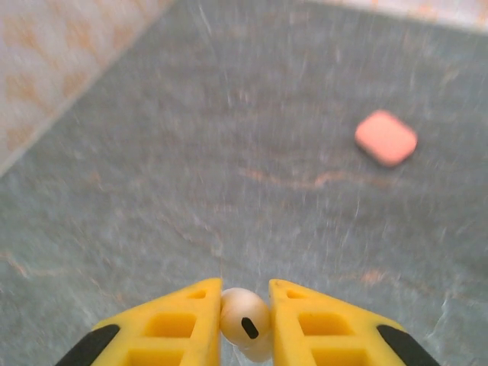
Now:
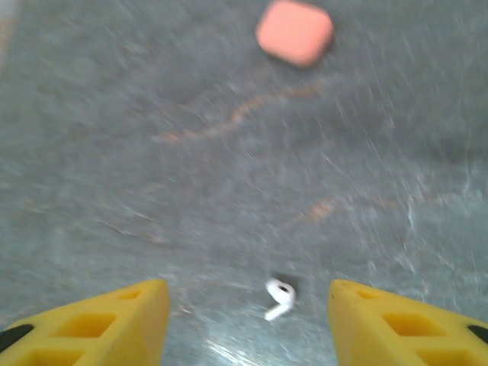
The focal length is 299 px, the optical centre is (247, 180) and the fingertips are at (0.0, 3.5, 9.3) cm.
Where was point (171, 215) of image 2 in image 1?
[236, 237]
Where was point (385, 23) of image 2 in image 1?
[455, 158]
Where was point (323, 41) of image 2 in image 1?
[406, 153]
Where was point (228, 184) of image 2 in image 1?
[296, 229]
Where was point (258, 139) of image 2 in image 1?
[332, 205]
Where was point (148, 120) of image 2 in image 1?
[239, 154]
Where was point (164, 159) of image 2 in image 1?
[244, 190]
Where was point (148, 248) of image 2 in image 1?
[204, 258]
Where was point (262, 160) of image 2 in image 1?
[331, 222]
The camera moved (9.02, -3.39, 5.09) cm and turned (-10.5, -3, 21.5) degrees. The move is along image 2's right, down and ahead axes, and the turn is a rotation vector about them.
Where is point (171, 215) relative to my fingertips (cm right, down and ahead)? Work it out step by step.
In image 1: (236, 237)
Lens distortion: small
With the camera's turn undone = (236, 237) rotated by (10.5, 3, -21.5) degrees = (263, 180)
Shift in x = 263 - 171 = 92 px
Pixels from centre = 263 - 247 = 16 px
Depth = (focal length · move right - pixels from centre · move ahead) / shift = (299 · 9.02 - 16 · 5.09) / 92 = (2696.98 - 81.44) / 92 = 2615.54 / 92 = 28.4 cm
Right of the camera = (x - centre x) · depth / focal length = (171 - 247) · 28.4 / 299 = -7.2 cm
Down from the camera = (y - centre y) · depth / focal length = (215 - 180) · 28.4 / 299 = 3.3 cm
From the fingertips = (right, down, depth) - fingertips = (-7.2, 3.3, 28.4) - (0.0, 3.5, 9.3) = (-7.2, -0.2, 19.1) cm
Between the fingers? no
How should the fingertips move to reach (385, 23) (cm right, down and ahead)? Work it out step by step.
In image 1: (455, 158)
Lens distortion: small
With the camera's turn undone = (455, 158) rotated by (10.5, 3, -21.5) degrees = (456, 14)
Shift in x = 456 - 385 = 71 px
Pixels from centre = 456 - 247 = 209 px
Depth = (focal length · move right - pixels from centre · move ahead) / shift = (299 · 9.02 - 209 · 5.09) / 71 = (2696.98 - 1063.81) / 71 = 1633.17 / 71 = 23.0 cm
Right of the camera ≈ 10.8 cm
Down from the camera ≈ -12.2 cm
From the fingertips = (right, down, depth) - fingertips = (10.8, -12.2, 23.0) - (0.0, 3.5, 9.3) = (10.8, -15.7, 13.7) cm
Between the fingers? no
